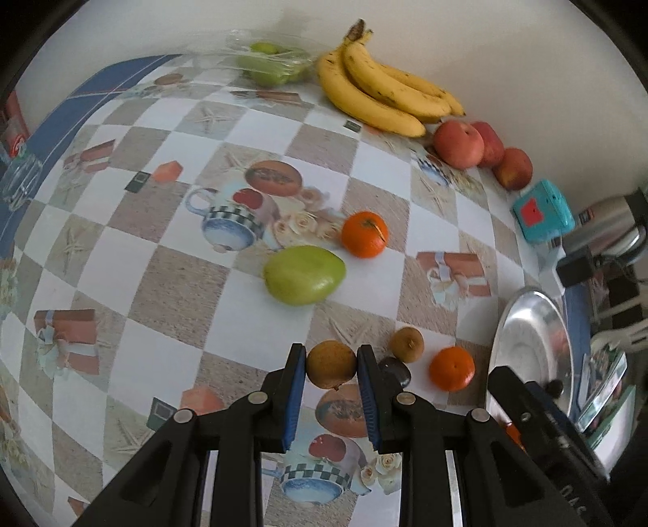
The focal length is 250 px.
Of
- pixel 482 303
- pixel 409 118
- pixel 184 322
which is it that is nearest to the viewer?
pixel 184 322

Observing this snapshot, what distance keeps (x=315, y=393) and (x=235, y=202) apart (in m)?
0.16

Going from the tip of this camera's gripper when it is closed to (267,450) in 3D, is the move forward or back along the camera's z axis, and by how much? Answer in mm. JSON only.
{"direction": "back", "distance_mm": 67}

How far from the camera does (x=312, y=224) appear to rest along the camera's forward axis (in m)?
0.20

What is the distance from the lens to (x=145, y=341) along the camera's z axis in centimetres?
13.7

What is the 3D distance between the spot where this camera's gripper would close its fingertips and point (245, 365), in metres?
0.06

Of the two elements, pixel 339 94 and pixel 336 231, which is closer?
pixel 336 231

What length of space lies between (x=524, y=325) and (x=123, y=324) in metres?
0.41

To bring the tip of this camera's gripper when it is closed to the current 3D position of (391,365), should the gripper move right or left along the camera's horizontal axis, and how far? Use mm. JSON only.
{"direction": "right", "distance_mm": 44}

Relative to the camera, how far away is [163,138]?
0.19 metres

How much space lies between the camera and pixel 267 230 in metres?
0.19

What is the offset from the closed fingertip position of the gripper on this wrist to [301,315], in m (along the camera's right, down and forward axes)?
(-0.019, -0.014, 0.045)

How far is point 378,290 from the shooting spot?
0.650 ft

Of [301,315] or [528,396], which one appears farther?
[301,315]

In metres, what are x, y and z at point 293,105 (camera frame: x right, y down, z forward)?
(-0.042, -0.222, 0.246)

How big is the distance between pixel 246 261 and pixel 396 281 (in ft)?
0.40

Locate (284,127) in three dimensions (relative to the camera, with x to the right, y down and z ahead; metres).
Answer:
(-0.047, -0.170, 0.227)

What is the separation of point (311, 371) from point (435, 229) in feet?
0.65

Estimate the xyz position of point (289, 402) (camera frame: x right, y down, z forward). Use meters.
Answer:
(-0.013, 0.039, 0.076)

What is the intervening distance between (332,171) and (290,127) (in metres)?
0.08

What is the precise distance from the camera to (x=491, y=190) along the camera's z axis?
309 millimetres

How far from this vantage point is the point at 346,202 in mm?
215

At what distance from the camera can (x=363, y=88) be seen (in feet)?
0.78

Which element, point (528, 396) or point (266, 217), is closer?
point (528, 396)

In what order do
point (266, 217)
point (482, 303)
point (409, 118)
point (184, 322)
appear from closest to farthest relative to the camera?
point (184, 322), point (266, 217), point (482, 303), point (409, 118)

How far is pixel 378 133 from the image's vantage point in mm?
268

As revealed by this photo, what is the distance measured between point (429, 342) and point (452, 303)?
0.05m
